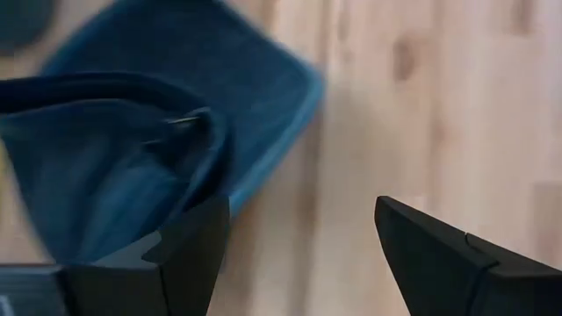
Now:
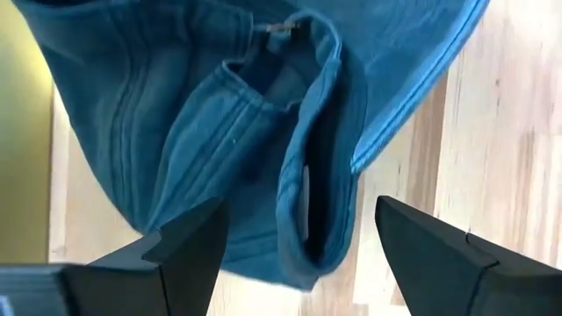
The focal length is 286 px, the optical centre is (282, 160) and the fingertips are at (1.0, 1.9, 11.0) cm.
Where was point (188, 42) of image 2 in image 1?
[111, 130]
